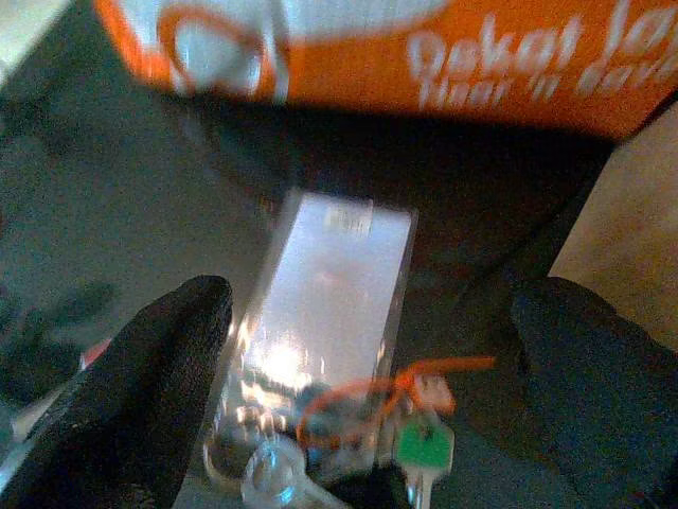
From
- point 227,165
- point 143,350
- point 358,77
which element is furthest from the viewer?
point 227,165

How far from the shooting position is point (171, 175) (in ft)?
0.694

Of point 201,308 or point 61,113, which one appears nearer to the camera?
point 201,308

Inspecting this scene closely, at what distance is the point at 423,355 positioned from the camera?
174mm

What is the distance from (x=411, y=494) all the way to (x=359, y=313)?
0.070 m

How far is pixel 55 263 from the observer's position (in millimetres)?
197

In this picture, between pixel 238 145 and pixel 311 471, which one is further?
pixel 238 145

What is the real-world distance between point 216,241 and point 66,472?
0.489 feet

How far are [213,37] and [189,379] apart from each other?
0.496 feet

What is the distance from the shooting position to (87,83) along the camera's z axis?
0.240 m

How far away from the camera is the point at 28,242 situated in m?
0.202

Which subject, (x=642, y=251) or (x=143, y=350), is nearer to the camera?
(x=143, y=350)

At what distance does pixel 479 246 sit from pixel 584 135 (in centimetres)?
7.2

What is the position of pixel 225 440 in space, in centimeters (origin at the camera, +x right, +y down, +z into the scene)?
(-4.4, 7.4, 16.7)

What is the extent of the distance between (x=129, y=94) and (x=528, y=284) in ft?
0.749

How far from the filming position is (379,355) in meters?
0.175

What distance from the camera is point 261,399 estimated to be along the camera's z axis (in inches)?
6.71

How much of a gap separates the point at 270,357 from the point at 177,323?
10.6 centimetres

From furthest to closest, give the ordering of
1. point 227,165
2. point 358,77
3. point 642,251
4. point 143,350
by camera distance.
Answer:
1. point 227,165
2. point 358,77
3. point 642,251
4. point 143,350

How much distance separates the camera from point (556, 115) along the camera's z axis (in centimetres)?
16.8

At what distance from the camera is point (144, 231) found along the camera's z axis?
0.200 meters

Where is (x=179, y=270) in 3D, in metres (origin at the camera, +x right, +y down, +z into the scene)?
(-0.071, 0.010, 0.191)

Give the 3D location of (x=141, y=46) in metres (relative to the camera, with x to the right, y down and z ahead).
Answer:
(-0.091, -0.094, 0.198)
